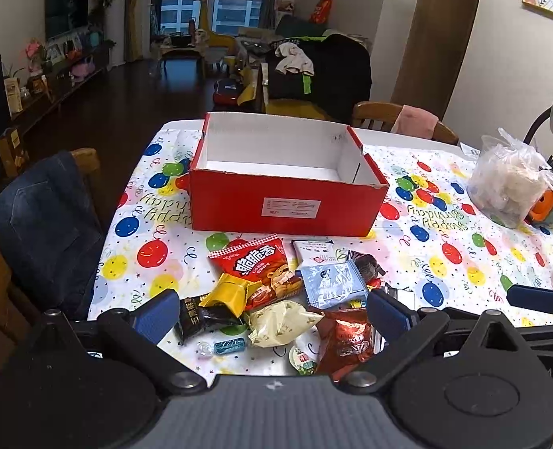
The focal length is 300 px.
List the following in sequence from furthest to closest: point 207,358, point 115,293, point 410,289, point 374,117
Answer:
point 374,117
point 410,289
point 115,293
point 207,358

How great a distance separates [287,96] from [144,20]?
3565mm

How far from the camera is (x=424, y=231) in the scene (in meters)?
0.515

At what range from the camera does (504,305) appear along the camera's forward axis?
400 mm

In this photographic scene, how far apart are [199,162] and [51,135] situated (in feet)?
8.336

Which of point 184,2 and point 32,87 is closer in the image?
point 32,87

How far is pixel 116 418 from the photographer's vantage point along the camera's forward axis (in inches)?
1.68

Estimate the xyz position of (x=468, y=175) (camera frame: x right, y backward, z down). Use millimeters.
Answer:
(559, -729, -139)

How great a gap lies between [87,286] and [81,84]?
3385 mm

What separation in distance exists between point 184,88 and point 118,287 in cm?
322.2

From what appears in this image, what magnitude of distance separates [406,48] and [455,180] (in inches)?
77.09

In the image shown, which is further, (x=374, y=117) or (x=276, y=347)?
(x=374, y=117)

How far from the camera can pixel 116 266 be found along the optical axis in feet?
1.214

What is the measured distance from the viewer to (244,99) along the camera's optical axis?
214.5cm

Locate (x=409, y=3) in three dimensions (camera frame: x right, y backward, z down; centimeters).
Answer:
(105.9, -170.2, -174.1)

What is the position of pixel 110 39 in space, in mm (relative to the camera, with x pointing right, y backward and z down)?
(-2520, -3360, -2802)

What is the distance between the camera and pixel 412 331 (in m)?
0.081

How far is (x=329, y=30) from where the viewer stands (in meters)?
2.413

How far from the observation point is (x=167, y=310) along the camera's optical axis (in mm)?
118

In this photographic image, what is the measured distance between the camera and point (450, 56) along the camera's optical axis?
206.5 cm

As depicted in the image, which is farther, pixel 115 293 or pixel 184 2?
pixel 184 2

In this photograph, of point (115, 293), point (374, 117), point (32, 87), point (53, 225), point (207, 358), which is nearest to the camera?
point (207, 358)

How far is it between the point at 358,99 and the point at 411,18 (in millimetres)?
878
